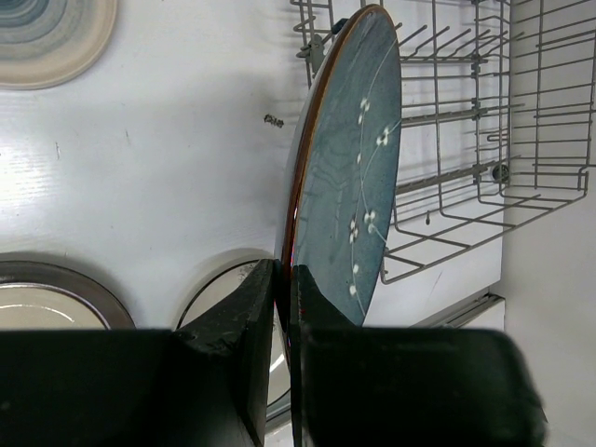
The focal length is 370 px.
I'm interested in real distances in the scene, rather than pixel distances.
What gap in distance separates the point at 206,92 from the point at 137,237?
17.9 centimetres

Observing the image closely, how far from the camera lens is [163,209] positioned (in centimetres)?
40.8

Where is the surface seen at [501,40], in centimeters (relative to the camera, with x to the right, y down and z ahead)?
(36.3, -33.2, 64.5)

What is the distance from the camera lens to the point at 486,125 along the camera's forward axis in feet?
2.184

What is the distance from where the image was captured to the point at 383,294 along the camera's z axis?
62.9 cm

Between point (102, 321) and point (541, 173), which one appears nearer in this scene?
point (102, 321)

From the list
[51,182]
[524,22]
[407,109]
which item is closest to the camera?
[51,182]

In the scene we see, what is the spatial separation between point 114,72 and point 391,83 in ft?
0.927

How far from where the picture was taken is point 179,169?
410mm

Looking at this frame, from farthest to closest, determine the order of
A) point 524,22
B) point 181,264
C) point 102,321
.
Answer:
point 524,22 > point 181,264 > point 102,321

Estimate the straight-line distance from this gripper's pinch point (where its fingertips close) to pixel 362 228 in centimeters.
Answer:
12.8

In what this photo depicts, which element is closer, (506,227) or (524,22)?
(524,22)

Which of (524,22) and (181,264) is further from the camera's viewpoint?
(524,22)

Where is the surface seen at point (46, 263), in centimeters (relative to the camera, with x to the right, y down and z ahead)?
(-23.9, 3.4, 34.4)

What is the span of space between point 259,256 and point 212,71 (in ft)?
0.760

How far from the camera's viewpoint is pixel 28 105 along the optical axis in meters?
0.328

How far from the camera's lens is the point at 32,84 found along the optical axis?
1.056 ft

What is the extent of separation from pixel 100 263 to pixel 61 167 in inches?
4.04

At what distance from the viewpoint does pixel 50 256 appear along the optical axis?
0.356 metres

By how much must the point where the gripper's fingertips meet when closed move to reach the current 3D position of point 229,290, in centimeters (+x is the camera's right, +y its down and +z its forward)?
(-8.1, 6.4, 31.5)

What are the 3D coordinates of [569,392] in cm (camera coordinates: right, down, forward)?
(57.9, 35.3, 77.2)

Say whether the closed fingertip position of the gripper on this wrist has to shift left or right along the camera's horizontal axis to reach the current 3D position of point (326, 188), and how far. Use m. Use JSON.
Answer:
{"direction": "right", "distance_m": 0.021}

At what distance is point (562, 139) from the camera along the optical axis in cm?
65.3

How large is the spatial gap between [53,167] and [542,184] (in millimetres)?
801

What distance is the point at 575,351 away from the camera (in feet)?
2.446

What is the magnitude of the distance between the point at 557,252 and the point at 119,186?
2.624 ft

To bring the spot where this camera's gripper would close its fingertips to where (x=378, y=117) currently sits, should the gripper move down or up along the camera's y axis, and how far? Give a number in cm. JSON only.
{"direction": "up", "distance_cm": 8.6}
